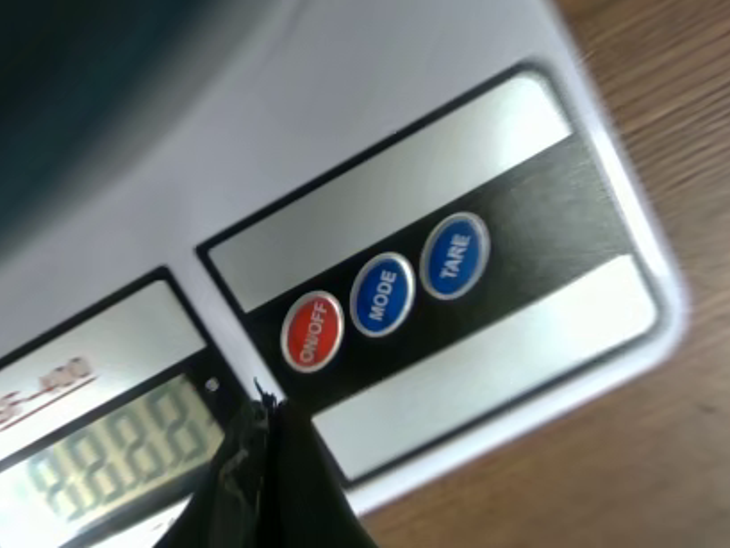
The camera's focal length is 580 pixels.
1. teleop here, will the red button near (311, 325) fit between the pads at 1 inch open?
Yes
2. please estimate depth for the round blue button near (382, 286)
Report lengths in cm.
~10.4 centimeters
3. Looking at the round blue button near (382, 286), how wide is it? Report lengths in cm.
~1.1 centimeters
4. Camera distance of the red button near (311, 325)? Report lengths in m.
~0.106 meters
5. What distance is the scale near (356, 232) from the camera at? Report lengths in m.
~0.103 meters
